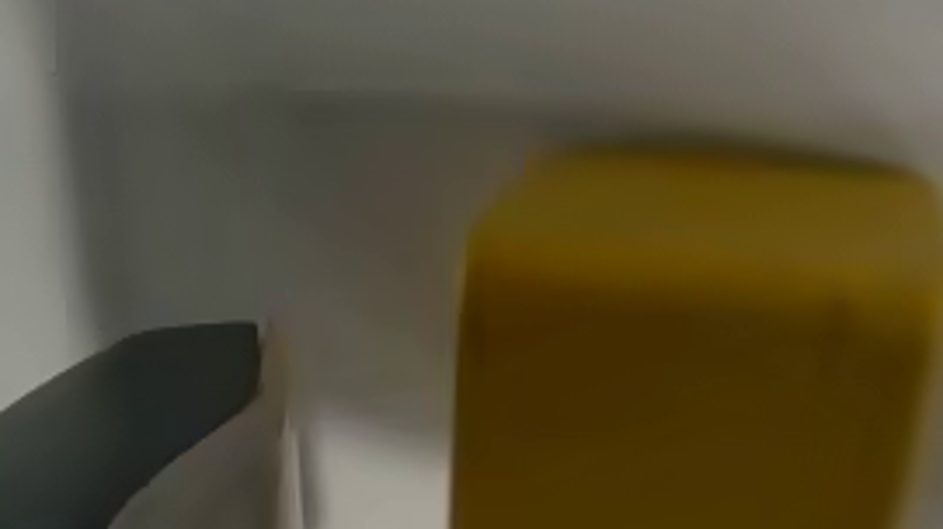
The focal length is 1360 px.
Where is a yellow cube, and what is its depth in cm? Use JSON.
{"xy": [697, 415], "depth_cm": 11.8}
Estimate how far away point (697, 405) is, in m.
0.117
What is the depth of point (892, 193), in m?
0.131
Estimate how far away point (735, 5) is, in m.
0.134
